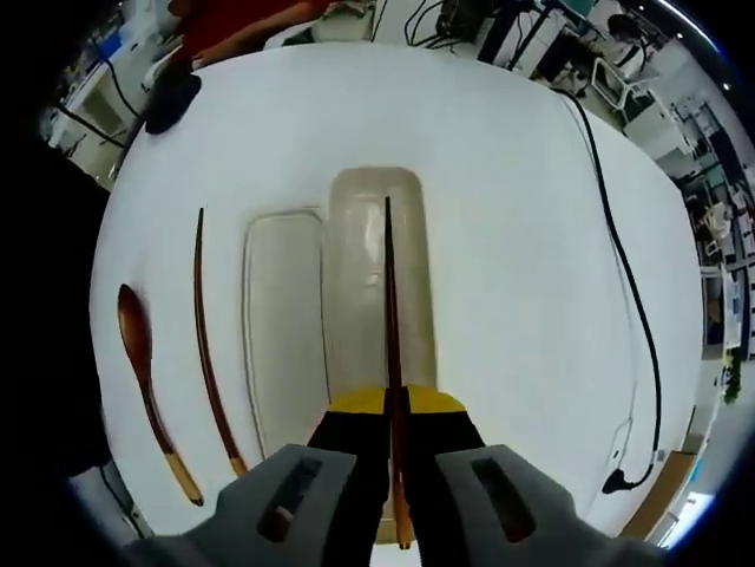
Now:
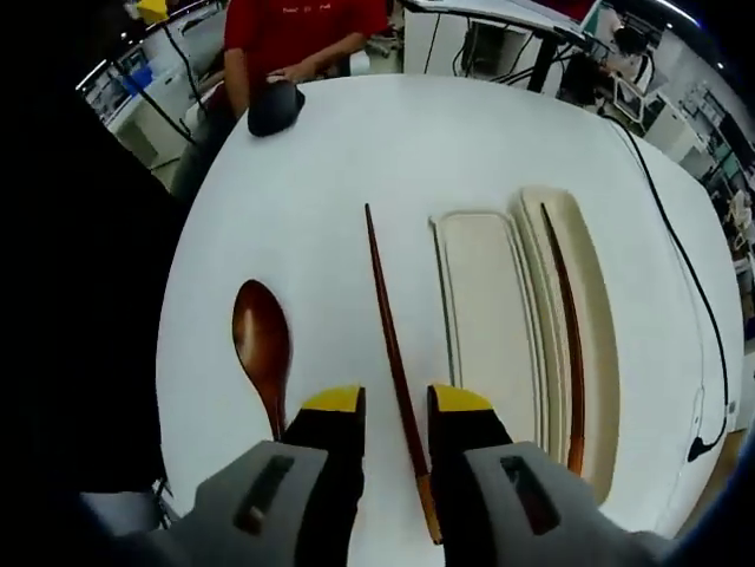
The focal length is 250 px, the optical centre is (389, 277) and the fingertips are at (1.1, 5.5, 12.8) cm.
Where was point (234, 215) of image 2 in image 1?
[126, 217]
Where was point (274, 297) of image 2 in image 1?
[137, 298]
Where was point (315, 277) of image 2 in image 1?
[163, 278]
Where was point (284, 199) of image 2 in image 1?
[156, 201]
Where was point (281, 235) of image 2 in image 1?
[148, 239]
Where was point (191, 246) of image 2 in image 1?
[102, 245]
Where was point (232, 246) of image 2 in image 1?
[123, 247]
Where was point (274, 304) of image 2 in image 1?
[137, 304]
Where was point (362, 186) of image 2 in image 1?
[212, 182]
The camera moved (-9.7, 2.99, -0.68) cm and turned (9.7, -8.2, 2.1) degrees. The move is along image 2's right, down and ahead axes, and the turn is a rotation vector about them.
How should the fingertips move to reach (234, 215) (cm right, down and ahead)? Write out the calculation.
In image 1: (126, 217)
Lens distortion: too large to triangulate
Depth by eye: about 17.5 cm
Right of the camera: about -12.9 cm
Down from the camera: about -5.1 cm
Offset = (right, down, depth) - fingertips = (-12.9, -5.1, 17.5) - (1.1, 5.5, 12.8) = (-14.0, -10.6, 4.7) cm
Between the fingers? no
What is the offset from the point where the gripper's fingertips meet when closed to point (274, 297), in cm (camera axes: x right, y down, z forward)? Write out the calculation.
In image 1: (137, 298)
Lens distortion: too large to triangulate
Depth by eye: about 13.7 cm
Right of the camera: about -6.8 cm
Down from the camera: about 1.2 cm
Offset = (right, down, depth) - fingertips = (-6.8, 1.2, 13.7) - (1.1, 5.5, 12.8) = (-7.9, -4.3, 0.9) cm
Between the fingers? no
